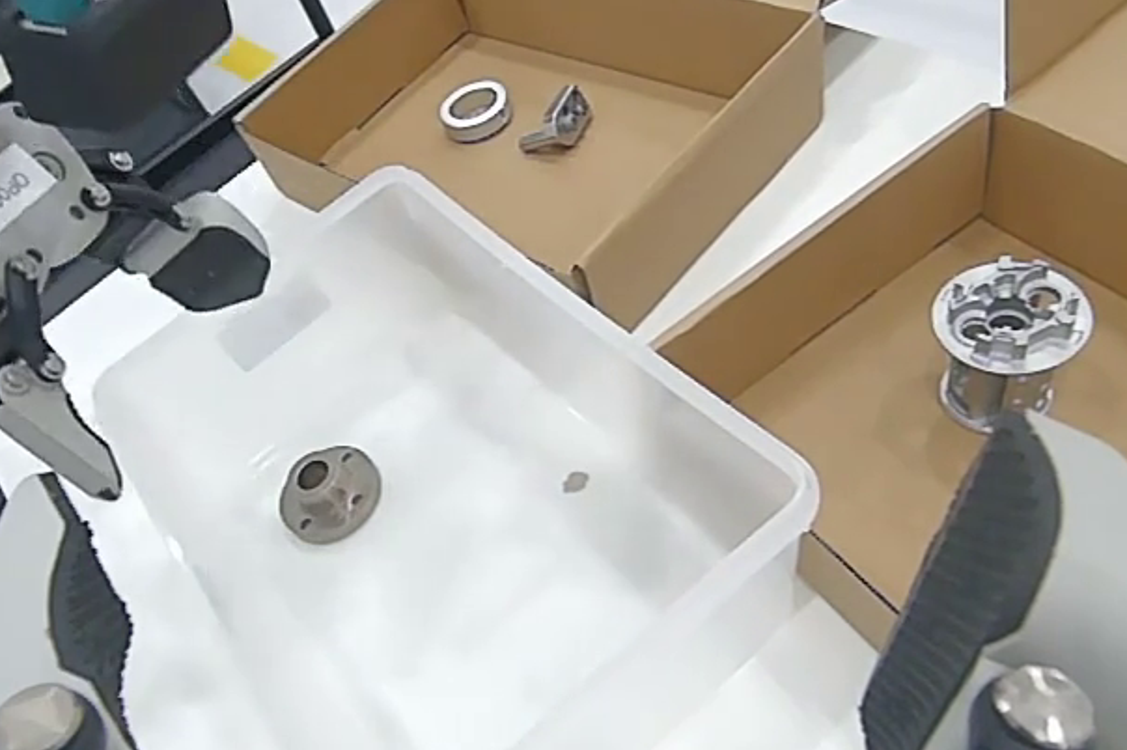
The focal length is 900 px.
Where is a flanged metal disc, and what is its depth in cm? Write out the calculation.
Location: (334, 489)
Opposite edges: (280, 495), (379, 495)
Apparent size = 379 − 280 = 99 px
Physical size ≈ 5.0 cm
Distance = focal length × physical size ÷ apparent size = 900 × 5.0 ÷ 99 = 45.5 cm
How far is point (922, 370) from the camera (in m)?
0.41
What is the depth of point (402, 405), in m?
0.49
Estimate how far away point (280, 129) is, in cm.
62.8
